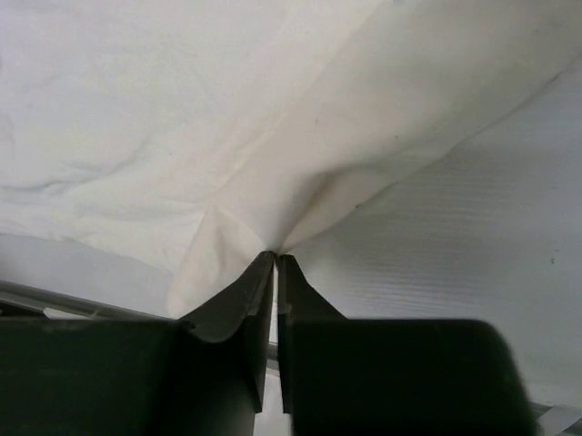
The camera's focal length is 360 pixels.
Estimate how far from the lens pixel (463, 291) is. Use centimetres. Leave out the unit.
15.7
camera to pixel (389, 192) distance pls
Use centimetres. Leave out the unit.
14.0
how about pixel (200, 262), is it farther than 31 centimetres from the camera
no
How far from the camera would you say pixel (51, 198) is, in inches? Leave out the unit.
9.8
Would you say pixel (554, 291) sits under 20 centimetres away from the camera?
yes
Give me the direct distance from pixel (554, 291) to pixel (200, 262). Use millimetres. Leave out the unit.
166
